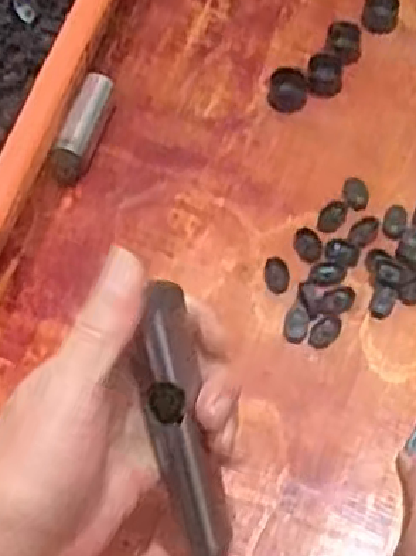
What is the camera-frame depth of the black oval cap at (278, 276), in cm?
52.5
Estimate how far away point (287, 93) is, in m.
0.57
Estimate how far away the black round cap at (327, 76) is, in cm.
58.0
